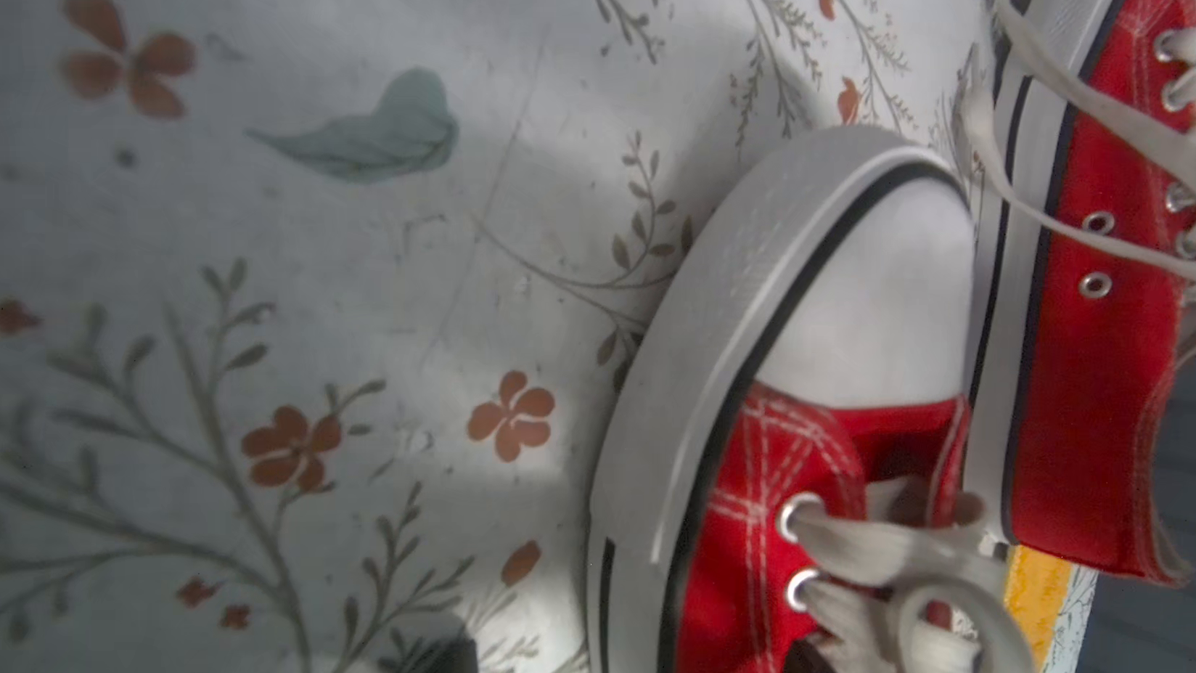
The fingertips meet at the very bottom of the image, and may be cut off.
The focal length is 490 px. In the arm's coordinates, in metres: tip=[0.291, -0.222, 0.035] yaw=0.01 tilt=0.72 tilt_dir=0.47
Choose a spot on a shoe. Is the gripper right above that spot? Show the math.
Shoe: pixel (778, 499)
Where the gripper would land: (624, 665)
Offset right in the image ≈ 0.023 m
Offset up in the image ≈ 0.032 m
Image right, in the arm's axes = (cos(yaw), sin(yaw)) = (cos(0.01), sin(0.01)) = (1.000, 0.010)
Image up, in the arm's axes = (-sin(yaw), cos(yaw)) = (-0.010, 1.000)
Move = offset right * image right + offset up * image up = 0.023 * (1.000, 0.010) + 0.032 * (-0.010, 1.000) = (0.023, 0.032) m
New position = tip + move = (0.291, -0.222) + (0.023, 0.032) = (0.314, -0.190) m
Length of the move = sqrt(0.023^2 + 0.032^2) = 0.039 m
Lined up (within 0.02 m)? 0.039 >= 0.02, so no
